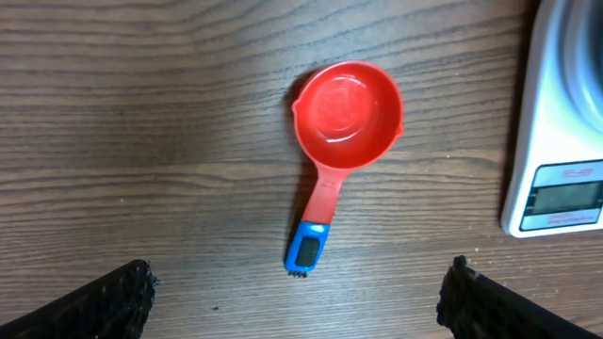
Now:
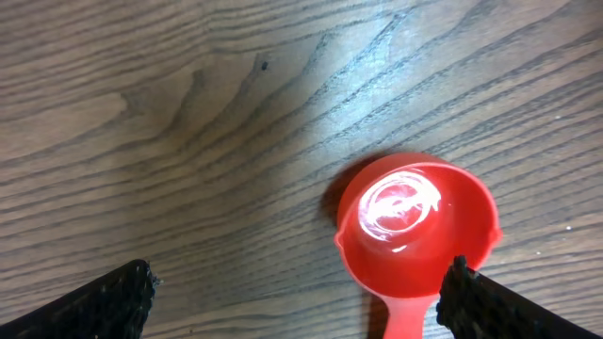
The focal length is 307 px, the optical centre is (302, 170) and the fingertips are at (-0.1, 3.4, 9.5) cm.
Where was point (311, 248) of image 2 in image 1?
[269, 128]
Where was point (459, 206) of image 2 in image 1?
[380, 104]
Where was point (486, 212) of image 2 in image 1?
[396, 109]
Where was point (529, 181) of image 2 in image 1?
[430, 115]
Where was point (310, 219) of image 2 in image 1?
[273, 105]
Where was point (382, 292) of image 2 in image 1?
[317, 159]
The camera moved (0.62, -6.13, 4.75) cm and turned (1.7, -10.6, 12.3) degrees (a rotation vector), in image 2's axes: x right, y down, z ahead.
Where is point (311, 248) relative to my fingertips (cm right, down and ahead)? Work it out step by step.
Same point in image 1: (269, 128)
Lens distortion: small
Without the rotation = (269, 128) rotated by (-1.7, 10.6, -12.3) degrees = (318, 139)
Disparity in y = 139 - 248 = -109 px
Pixels from centre = 139 - 170 = -31 px
Depth = (focal length × move down - pixels from centre × move ahead) / disparity = (307 × (-6.13) - (-31) × 4.75) / (-109) = (-1881.91 - (-147.25)) / (-109) = -1734.66 / (-109) = 15.9 cm
Right of the camera = (x - centre x) × depth / focal length = (311 - 302) × 15.9 / 307 = 0.5 cm
Down from the camera = (y - centre y) × depth / focal length = (248 - 170) × 15.9 / 307 = 4.0 cm
Offset = (right, down, depth) - fingertips = (0.5, 4.0, 15.9) - (-0.1, 3.4, 9.5) = (0.6, 0.6, 6.4) cm
Would the fingertips close on that exact spot? no
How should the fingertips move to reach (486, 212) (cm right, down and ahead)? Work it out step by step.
Same point in image 1: (396, 109)
Lens distortion: small
Without the rotation = (396, 109) rotated by (-1.7, 10.6, -12.3) degrees = (445, 88)
Disparity in y = 88 - 212 = -124 px
Pixels from centre = 88 - 170 = -82 px
Depth = (focal length × move down - pixels from centre × move ahead) / disparity = (307 × (-6.13) - (-82) × 4.75) / (-124) = (-1881.91 - (-389.5)) / (-124) = -1492.41 / (-124) = 12.0 cm
Right of the camera = (x - centre x) × depth / focal length = (486 - 302) × 12.0 / 307 = 7.2 cm
Down from the camera = (y - centre y) × depth / focal length = (212 - 170) × 12.0 / 307 = 1.6 cm
Offset = (right, down, depth) - fingertips = (7.2, 1.6, 12.0) - (-0.1, 3.4, 9.5) = (7.3, -1.8, 2.5) cm
Would the fingertips close on that exact spot? no
